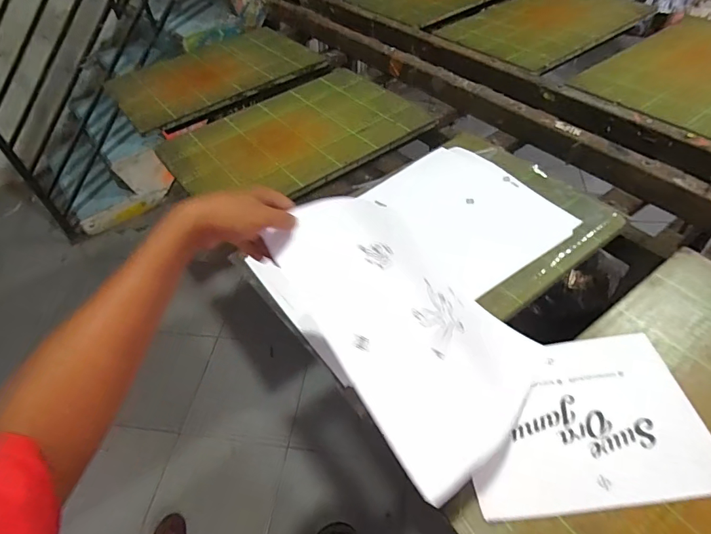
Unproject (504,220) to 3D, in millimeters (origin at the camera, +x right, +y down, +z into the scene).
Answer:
(274, -86, 810)

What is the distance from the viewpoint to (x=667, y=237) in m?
0.826

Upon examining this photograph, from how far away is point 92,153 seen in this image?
2.204m

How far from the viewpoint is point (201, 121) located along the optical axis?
113.9 cm

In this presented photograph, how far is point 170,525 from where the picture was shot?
128.7cm

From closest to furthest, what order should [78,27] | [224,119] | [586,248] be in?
[586,248], [224,119], [78,27]

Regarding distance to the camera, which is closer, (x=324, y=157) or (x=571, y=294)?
(x=324, y=157)

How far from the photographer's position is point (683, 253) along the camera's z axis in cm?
72.0

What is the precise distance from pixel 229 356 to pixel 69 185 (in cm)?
136.1

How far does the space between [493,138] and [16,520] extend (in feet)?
3.318

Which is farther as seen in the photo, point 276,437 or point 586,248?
point 276,437

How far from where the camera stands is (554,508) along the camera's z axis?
49.3cm

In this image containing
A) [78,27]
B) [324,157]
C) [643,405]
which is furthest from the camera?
[78,27]

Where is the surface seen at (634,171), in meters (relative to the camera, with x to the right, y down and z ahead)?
(0.516, -0.177, 0.824)

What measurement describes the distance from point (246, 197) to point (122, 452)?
1.334 m

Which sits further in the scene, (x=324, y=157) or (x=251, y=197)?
(x=324, y=157)

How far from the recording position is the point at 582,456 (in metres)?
0.533

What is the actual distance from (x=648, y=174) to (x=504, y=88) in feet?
1.412

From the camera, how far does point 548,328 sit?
46.57 inches

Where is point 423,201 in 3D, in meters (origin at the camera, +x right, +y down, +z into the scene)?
(0.131, -0.128, 0.852)

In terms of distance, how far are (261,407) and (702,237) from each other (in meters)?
1.353

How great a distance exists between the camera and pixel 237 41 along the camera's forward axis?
145.3cm

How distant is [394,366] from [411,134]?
723 mm
